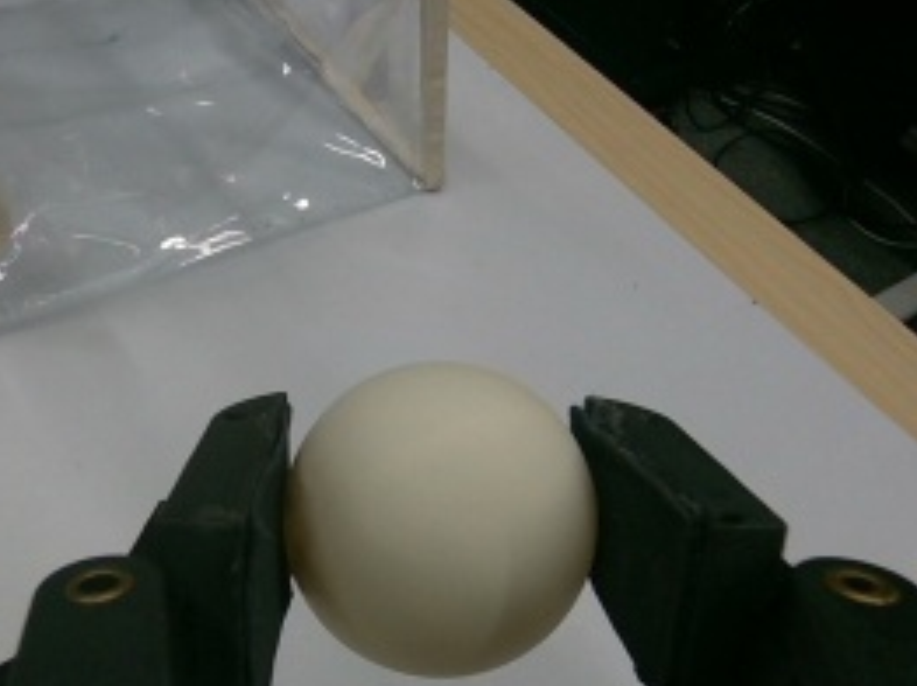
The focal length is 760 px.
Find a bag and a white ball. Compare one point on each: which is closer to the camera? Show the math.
Bag: at (33, 145), depth ≈ 33.0 cm
White ball: at (439, 488), depth ≈ 8.1 cm
Compare the depths: 8.1 < 33.0
Answer: white ball
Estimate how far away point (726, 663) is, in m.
0.074
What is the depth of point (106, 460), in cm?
25.1
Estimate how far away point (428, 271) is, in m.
0.326
